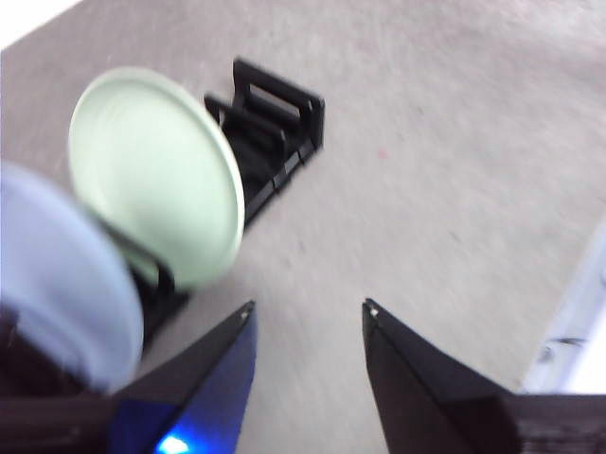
pointing at the rack seen at (278,113): required horizontal and vertical move
(in inches) Reply in plain English.
Answer:
Lining the jaws up with the rack seen at (278,113) requires a translation of 1.4 inches to the left and 0.9 inches up.
how much further does the gripper need to advance to be level with the blue plate seen at (58,273)
(in inches) Reply in plain English.
Answer:
In the gripper's forward direction, the gap from the tips to the blue plate seen at (58,273) measures 8.2 inches.
Is the separation between the green plate seen at (157,171) and the tool tip below 20 inches? Answer yes or no.
Answer:
yes
From the fingertips, how far forward (along the gripper axis) is the rack seen at (278,113) (inches)? Reply in plain English.
Answer:
The forward distance from the fingertips along the tool axis to the rack seen at (278,113) is 15.3 inches.
Should the TCP slide left or right to align with the blue plate seen at (58,273)? Reply in plain English.
Answer:
Aligning the TCP with the blue plate seen at (58,273) requires a shift to the left.
